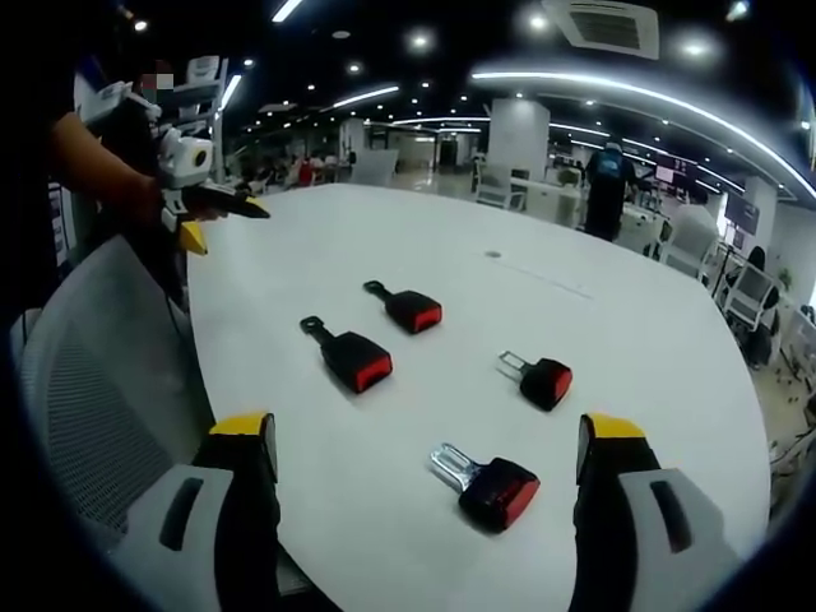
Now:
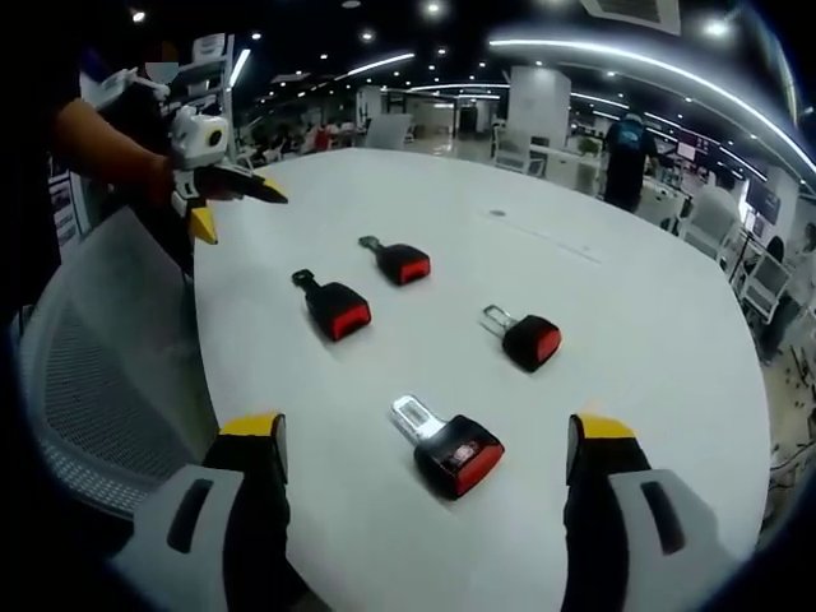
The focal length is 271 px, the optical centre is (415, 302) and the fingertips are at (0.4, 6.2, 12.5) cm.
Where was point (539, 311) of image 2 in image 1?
[550, 354]
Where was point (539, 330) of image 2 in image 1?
[554, 372]
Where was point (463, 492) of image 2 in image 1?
[508, 525]
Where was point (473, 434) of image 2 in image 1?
[512, 473]
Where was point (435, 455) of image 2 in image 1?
[480, 496]
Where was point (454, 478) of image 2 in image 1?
[503, 514]
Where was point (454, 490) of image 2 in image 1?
[501, 524]
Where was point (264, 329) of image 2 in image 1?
[278, 379]
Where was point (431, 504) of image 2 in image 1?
[477, 539]
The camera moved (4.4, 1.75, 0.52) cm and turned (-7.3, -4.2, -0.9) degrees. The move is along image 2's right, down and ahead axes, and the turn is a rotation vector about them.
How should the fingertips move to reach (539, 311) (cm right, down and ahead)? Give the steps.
In image 1: (550, 354)
Lens distortion: too large to triangulate
Estimated depth ≈ 32.4 cm
Right of the camera ≈ 16.1 cm
Down from the camera ≈ 1.2 cm
From the fingertips = (right, down, depth) - fingertips = (16.1, 1.2, 32.4) - (0.4, 6.2, 12.5) = (15.7, -5.0, 19.9) cm
Between the fingers? no
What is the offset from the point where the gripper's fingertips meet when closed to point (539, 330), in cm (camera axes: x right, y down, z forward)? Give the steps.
In image 1: (554, 372)
Lens distortion: too large to triangulate
Estimated depth ≈ 24.4 cm
Right of the camera ≈ 12.2 cm
Down from the camera ≈ 2.8 cm
From the fingertips = (right, down, depth) - fingertips = (12.2, 2.8, 24.4) - (0.4, 6.2, 12.5) = (11.8, -3.4, 11.9) cm
Between the fingers? no
